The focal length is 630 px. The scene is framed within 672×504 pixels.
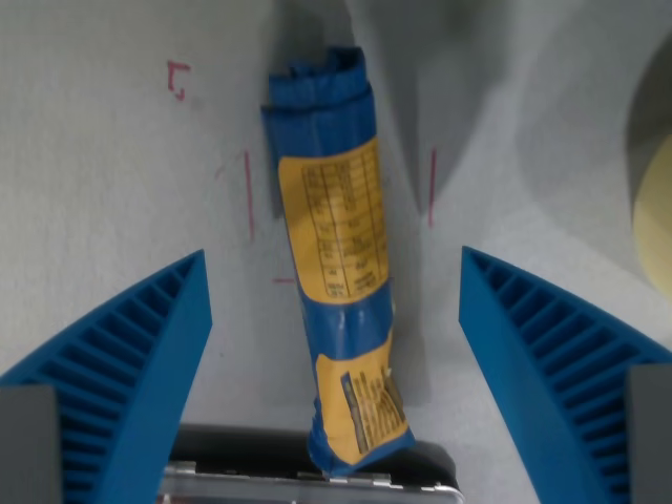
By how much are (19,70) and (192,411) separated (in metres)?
0.141

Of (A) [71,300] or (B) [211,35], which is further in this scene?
(A) [71,300]

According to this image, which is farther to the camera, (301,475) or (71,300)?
(301,475)

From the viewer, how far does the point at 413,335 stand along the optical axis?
24.9 centimetres

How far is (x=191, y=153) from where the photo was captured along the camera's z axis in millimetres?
217

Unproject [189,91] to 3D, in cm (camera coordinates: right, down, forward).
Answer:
(-4.9, -5.5, 20.9)

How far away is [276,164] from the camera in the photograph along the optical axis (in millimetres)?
196

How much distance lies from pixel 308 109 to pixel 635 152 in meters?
0.119

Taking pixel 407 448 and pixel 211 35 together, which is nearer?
pixel 211 35

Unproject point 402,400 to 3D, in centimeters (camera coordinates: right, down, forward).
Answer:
(2.6, 5.8, 26.2)

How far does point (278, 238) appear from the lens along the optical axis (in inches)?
9.10

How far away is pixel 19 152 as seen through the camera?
21.6cm

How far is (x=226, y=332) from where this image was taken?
0.247m

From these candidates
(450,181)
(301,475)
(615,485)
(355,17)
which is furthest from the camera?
(301,475)

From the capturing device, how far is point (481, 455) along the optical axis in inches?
10.82

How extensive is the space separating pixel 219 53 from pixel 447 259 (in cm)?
10.8

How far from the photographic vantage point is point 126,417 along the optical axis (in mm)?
100

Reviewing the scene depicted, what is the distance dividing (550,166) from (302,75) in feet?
0.316

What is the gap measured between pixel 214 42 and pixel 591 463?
166mm

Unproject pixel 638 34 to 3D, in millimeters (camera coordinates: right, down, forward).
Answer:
(96, -72, 205)

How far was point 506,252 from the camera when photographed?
236mm

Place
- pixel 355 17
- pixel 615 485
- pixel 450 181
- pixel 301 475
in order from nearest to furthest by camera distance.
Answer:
pixel 615 485, pixel 355 17, pixel 450 181, pixel 301 475

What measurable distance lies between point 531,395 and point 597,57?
140 millimetres
